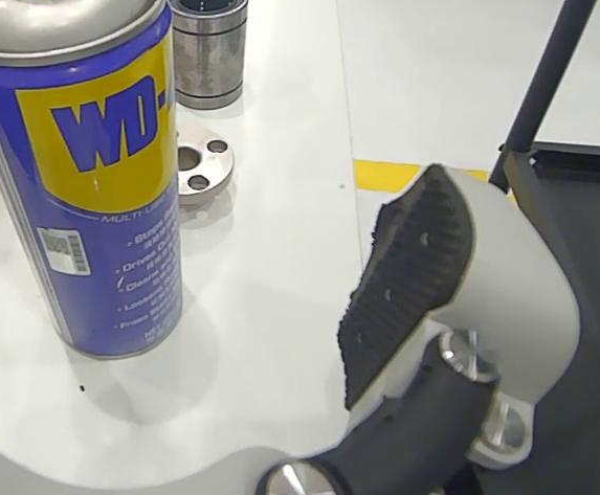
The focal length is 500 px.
lens-to-surface at column 528, row 69 distance - 160 centimetres
spatial distance the surface at column 61, row 418 to the surface at column 237, row 74 - 23 centimetres
shallower of the surface at column 412, row 160 and the surface at column 61, row 418 - the surface at column 61, row 418
real distance the surface at column 39, row 445 to the surface at column 83, row 115 - 15 centimetres
real distance the surface at column 531, row 87 to the surface at column 412, row 160 - 68 centimetres
the surface at column 237, row 74 vs the surface at column 39, row 445 closest - the surface at column 39, row 445
depth diff the surface at column 531, row 87 - the surface at column 83, row 115 - 49 centimetres
